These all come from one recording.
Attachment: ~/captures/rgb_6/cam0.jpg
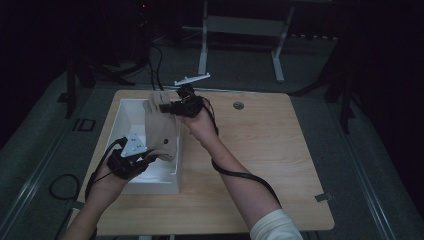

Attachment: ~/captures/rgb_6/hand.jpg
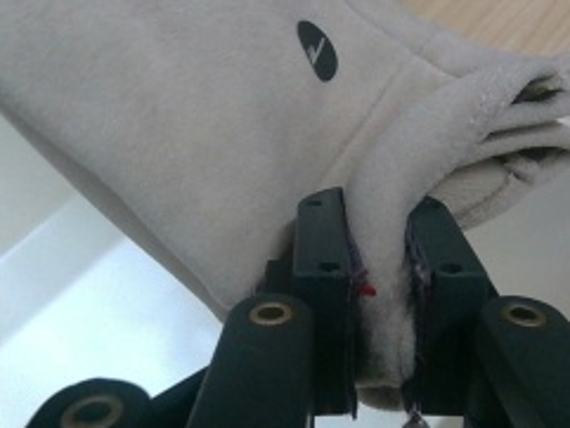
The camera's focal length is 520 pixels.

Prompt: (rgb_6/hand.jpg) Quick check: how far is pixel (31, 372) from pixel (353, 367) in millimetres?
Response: 246

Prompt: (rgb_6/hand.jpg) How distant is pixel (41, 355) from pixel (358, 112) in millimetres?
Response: 223

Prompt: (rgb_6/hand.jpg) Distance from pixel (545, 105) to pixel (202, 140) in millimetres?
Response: 80

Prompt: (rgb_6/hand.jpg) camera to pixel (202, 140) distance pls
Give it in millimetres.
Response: 125

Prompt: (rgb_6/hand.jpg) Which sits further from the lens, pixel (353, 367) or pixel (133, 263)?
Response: pixel (133, 263)

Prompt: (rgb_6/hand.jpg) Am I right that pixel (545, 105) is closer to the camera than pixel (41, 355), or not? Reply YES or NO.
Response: YES.

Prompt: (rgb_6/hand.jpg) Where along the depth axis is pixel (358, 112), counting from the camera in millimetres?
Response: 153

